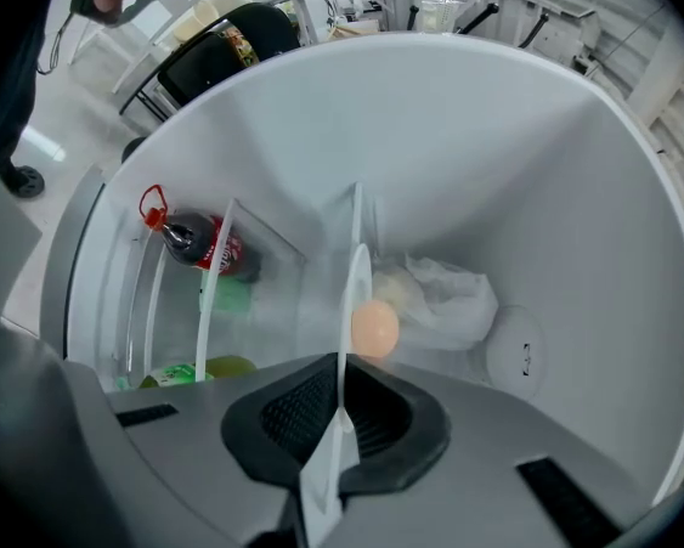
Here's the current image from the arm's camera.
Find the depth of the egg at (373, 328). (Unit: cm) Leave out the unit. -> 14.5
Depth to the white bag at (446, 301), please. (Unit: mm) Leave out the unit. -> 232
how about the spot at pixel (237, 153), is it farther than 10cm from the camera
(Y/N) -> Y.
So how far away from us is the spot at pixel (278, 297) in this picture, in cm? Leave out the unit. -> 49.9
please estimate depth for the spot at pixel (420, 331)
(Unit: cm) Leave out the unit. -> 25.1
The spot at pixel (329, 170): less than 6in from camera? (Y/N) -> N.
